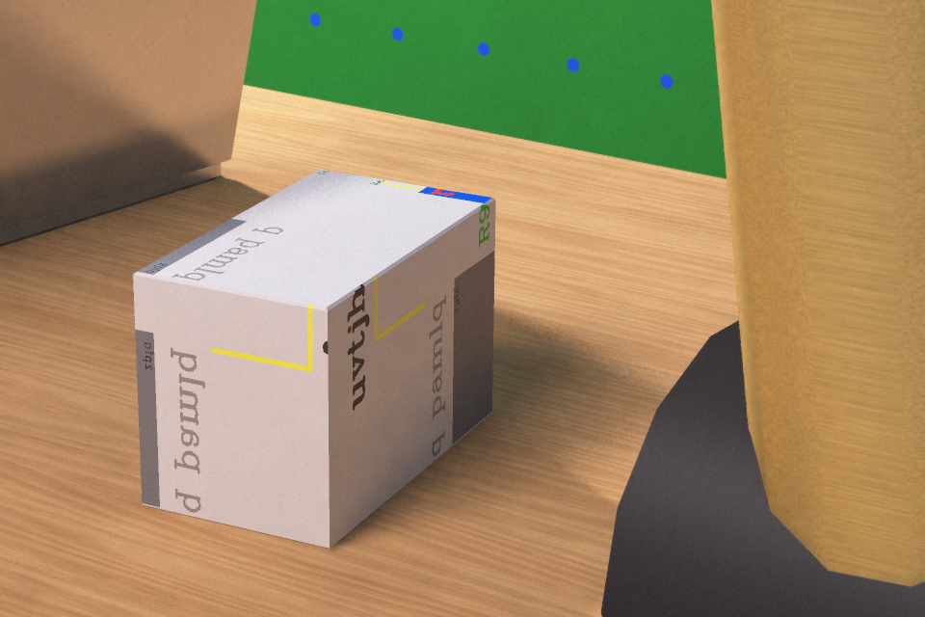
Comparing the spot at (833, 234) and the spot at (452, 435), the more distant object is the spot at (452, 435).
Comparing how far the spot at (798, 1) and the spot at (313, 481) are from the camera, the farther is the spot at (313, 481).
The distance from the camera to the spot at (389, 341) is 28.7 inches.
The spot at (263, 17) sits 52.9 inches from the camera.
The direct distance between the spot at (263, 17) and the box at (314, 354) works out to 26.5 inches.
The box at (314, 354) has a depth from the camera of 27.4 inches.
